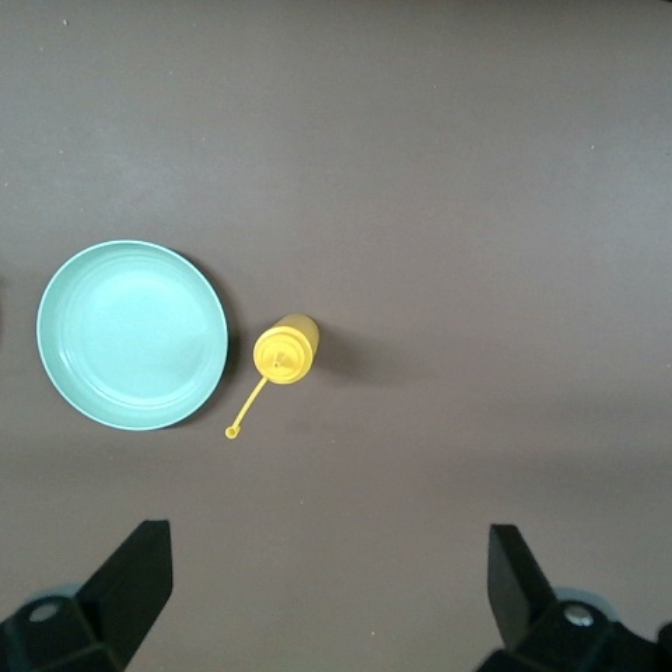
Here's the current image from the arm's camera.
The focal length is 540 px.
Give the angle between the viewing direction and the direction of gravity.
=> 9 deg
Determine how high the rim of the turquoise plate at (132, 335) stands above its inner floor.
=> 18 millimetres
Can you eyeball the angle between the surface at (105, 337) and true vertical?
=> 88 deg
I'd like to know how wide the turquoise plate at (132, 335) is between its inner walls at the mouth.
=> 186 millimetres
